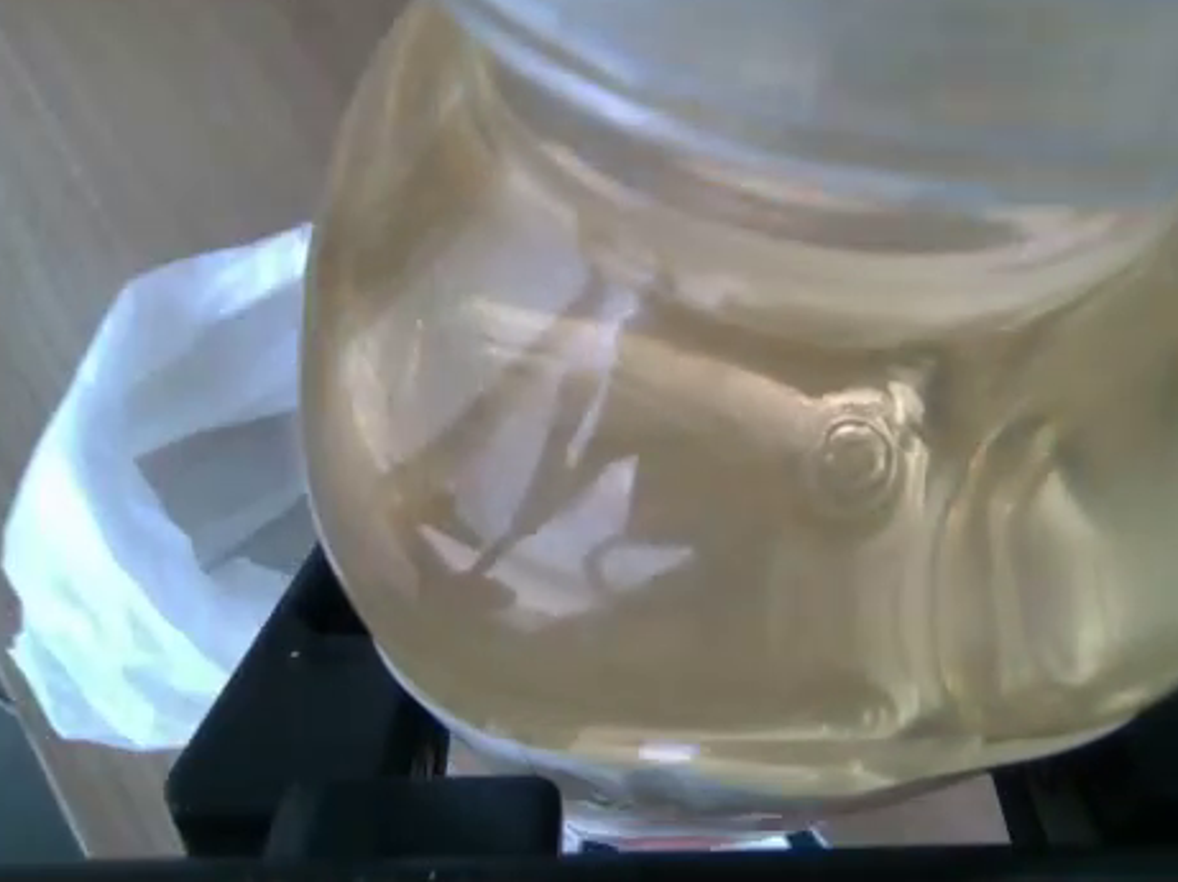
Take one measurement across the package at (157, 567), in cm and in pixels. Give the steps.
Physical size ≈ 20.9 cm
Opposite edges: (153, 272), (161, 747)
Size in pixels = √((161 − 153)² + (747 − 272)²) = 475 px
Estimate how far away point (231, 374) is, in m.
0.412
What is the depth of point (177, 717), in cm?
31.4
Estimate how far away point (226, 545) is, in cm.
38.3
